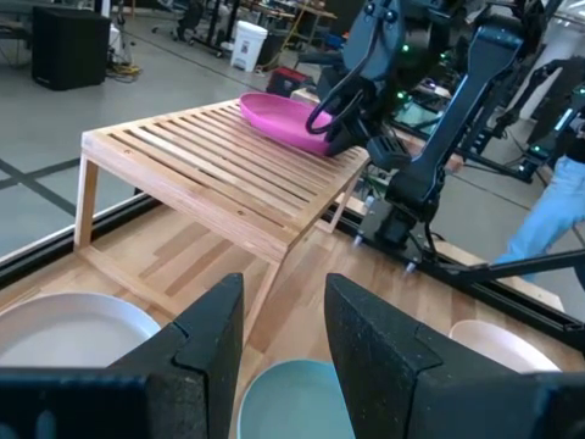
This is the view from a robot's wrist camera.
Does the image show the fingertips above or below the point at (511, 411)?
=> Above
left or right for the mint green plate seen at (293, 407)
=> Right
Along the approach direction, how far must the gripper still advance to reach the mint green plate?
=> 22 cm
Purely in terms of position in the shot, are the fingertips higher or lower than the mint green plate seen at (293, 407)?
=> Higher
